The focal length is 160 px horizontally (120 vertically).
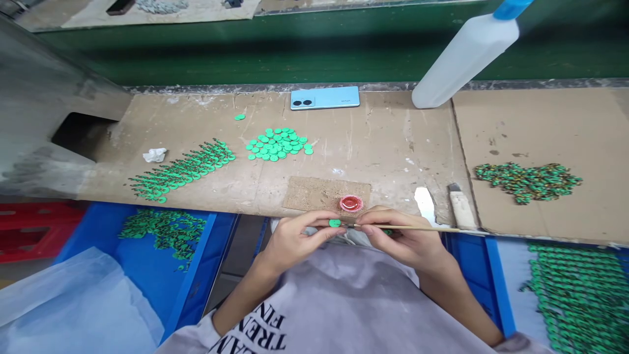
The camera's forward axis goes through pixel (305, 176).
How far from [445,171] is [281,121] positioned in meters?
0.373

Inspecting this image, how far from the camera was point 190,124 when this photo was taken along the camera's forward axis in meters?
0.398

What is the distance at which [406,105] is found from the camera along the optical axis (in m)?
0.352

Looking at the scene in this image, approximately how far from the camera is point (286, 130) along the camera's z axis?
14.24 inches

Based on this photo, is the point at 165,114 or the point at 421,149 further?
the point at 165,114

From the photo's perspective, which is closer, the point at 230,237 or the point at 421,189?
the point at 421,189

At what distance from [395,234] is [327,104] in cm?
36.6

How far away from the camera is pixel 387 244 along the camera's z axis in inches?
6.79

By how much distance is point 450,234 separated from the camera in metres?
0.463

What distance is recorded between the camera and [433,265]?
0.575 feet

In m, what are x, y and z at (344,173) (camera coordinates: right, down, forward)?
(0.079, -0.009, 0.319)

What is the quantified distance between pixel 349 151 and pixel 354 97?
6.82 inches

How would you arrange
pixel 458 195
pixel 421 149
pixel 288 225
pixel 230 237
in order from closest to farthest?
pixel 288 225
pixel 458 195
pixel 421 149
pixel 230 237

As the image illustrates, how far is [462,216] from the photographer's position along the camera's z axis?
268mm

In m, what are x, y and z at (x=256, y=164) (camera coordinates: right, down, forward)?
(-0.108, -0.035, 0.344)

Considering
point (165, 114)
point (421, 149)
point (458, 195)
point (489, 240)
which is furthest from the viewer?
point (165, 114)

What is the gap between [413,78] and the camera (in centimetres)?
37.7

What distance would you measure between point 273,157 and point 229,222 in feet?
1.151

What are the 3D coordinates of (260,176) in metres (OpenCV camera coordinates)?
(-0.097, 0.000, 0.335)

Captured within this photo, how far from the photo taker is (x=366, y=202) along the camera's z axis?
298mm

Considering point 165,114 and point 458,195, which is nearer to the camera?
point 458,195

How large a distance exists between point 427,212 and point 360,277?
0.209 meters

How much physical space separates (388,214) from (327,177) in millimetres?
163
